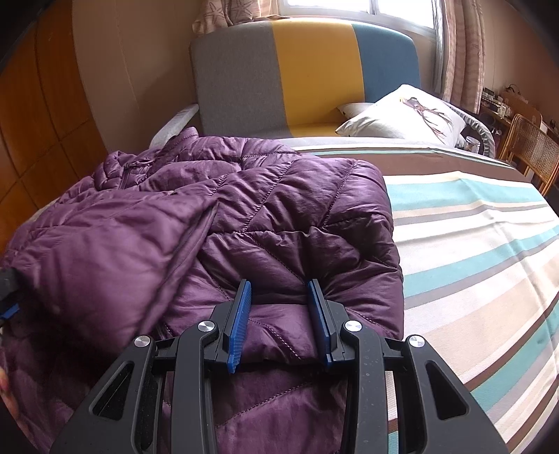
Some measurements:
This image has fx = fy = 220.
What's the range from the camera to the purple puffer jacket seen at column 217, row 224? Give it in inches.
5.6 inches

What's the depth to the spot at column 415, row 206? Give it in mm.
186 millimetres

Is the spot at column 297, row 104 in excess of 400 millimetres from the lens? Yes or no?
yes

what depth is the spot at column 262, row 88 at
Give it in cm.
76.6 centimetres

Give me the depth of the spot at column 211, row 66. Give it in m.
0.687 metres

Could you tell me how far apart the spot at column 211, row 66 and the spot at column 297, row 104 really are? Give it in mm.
432 millimetres

